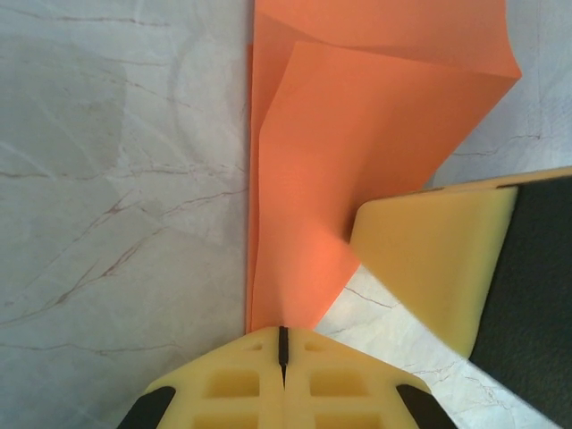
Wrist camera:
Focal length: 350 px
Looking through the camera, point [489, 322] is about 0.065 m away.
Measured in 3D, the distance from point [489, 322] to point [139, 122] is 0.074 m.
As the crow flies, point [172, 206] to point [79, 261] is 0.019 m.
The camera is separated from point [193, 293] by 0.077 m.
